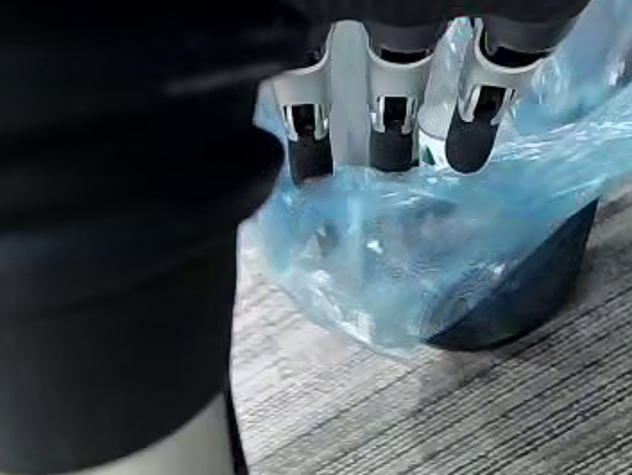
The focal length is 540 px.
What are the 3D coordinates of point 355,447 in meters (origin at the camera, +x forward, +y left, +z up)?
(0.419, -0.030, -0.159)

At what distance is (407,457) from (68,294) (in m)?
0.394

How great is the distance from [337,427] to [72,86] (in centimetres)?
41.5

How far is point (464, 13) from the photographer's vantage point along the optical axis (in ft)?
0.266

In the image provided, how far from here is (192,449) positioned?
73 mm

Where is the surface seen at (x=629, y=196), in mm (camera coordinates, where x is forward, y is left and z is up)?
(408, -247, 32)

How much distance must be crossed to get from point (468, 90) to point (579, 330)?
310 mm

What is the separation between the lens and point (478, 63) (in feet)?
0.415

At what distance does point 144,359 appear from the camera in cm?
6.3

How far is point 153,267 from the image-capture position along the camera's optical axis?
0.057m

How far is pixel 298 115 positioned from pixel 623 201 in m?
0.353

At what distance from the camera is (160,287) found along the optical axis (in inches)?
2.32

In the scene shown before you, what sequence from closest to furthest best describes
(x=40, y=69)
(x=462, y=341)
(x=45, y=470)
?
(x=40, y=69) → (x=45, y=470) → (x=462, y=341)

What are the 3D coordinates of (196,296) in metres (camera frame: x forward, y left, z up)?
(0.063, 0.014, -0.007)

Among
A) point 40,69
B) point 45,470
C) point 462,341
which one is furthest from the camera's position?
point 462,341

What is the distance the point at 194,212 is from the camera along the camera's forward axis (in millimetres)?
57

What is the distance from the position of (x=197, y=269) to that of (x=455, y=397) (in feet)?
1.248

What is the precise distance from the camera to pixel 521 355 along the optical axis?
39.6 cm

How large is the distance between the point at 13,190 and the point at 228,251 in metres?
0.023

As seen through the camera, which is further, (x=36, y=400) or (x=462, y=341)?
(x=462, y=341)

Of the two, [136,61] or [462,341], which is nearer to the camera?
[136,61]

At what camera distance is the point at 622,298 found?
384 millimetres
